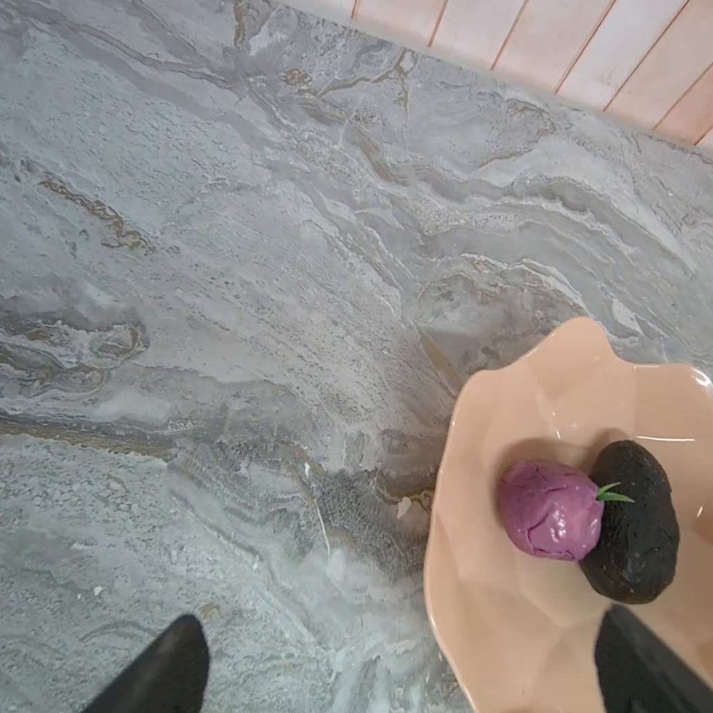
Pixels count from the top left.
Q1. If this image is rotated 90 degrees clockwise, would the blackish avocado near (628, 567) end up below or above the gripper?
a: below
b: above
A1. a: below

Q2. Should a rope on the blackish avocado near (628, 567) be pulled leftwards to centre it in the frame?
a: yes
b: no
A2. a: yes

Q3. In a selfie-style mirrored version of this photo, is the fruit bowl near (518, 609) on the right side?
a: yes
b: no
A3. b: no

